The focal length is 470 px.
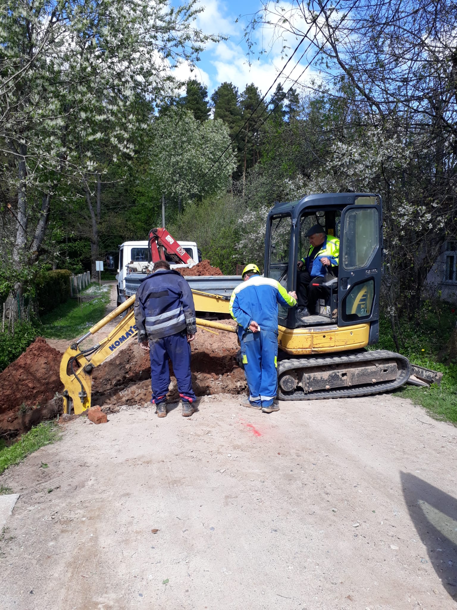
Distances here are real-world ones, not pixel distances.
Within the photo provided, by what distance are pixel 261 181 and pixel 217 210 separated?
3391mm

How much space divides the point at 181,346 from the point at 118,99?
850cm

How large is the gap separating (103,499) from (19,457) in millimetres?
1412

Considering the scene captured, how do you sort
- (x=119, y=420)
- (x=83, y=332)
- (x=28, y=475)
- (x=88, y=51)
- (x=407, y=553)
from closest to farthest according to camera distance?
(x=407, y=553)
(x=28, y=475)
(x=119, y=420)
(x=88, y=51)
(x=83, y=332)

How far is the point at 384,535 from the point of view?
349 cm

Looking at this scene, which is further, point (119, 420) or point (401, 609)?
point (119, 420)

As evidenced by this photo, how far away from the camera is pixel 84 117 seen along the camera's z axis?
36.0 feet

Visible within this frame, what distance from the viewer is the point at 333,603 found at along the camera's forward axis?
111 inches

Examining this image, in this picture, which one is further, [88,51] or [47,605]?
[88,51]

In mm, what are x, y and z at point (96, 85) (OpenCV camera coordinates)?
(-3167, -5252, 11188)

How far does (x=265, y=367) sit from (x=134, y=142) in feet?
30.8

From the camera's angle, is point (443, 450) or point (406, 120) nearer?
point (443, 450)

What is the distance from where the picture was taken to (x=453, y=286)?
14914 millimetres

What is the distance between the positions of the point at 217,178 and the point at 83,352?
31906mm

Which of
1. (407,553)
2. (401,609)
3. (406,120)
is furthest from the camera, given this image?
(406,120)

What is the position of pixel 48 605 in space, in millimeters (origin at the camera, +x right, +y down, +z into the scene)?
(-1080, 1806, 2805)

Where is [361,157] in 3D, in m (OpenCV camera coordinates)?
(2.70, -2.99, 9.46)

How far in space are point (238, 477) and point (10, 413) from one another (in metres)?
4.23

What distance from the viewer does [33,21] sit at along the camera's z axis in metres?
10.1

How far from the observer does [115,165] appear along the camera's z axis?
14.4 meters

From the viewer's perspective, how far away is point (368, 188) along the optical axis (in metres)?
9.63

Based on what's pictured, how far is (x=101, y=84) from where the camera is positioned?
447 inches

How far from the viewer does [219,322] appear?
298 inches
